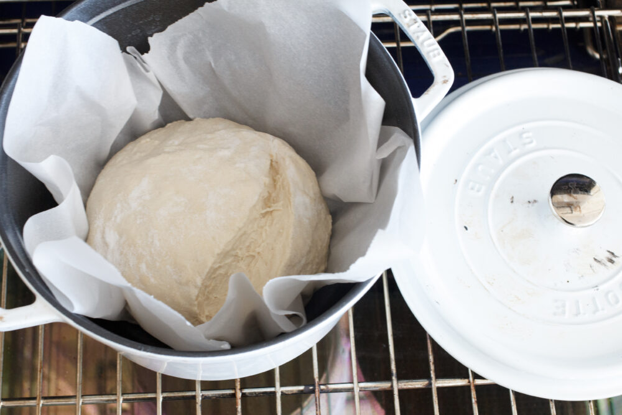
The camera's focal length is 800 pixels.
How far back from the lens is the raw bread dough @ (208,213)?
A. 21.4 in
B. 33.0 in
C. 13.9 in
A. 21.4 in
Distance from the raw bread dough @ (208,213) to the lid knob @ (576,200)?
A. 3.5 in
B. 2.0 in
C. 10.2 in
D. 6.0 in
C. 10.2 in
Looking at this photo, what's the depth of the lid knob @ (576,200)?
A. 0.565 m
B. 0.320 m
A. 0.565 m
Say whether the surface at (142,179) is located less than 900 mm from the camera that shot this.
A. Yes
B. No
A. Yes
